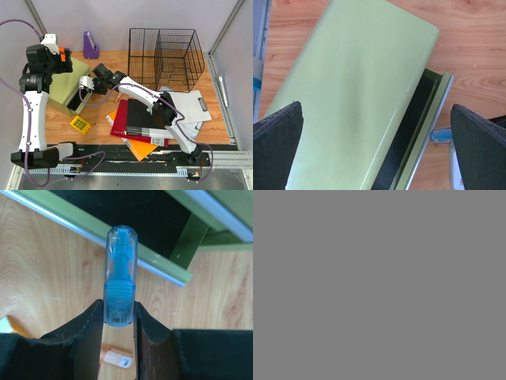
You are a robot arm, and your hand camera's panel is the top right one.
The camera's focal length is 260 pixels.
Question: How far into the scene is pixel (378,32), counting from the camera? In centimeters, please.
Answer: It's roughly 32.3 cm from the lens.

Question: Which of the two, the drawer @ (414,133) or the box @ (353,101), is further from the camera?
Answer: The drawer is further.

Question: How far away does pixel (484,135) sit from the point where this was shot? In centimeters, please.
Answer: Maybe 10.6 cm.

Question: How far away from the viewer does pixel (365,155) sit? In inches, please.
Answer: The camera is 11.9 in from pixel (365,155).

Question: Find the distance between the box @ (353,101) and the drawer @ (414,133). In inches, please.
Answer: Close to 6.5 in.

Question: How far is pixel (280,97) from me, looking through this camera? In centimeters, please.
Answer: It's roughly 30.1 cm from the lens.

